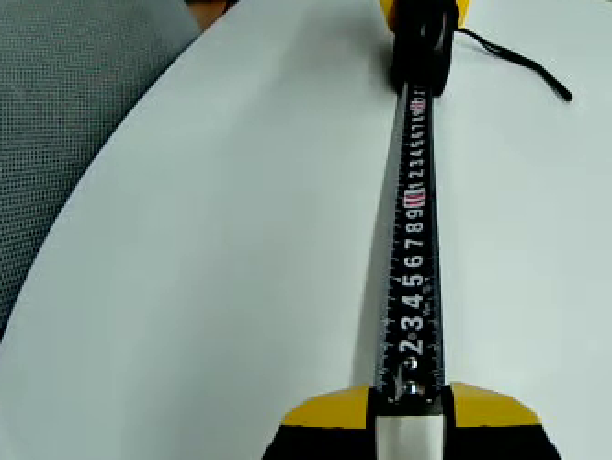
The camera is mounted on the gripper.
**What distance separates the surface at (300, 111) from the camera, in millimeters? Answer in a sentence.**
The surface at (300, 111) has a depth from the camera of 289 mm.

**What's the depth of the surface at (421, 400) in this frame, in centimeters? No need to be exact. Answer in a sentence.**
The distance from the camera to the surface at (421, 400) is 11 cm.

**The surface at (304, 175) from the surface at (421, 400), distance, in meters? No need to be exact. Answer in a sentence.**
The real-world distance between the surface at (304, 175) and the surface at (421, 400) is approximately 0.16 m.

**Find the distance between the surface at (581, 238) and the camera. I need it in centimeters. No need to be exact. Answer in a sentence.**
The surface at (581, 238) has a depth from the camera of 18 cm.

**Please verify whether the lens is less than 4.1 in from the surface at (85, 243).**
No.

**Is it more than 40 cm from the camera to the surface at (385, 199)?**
No.

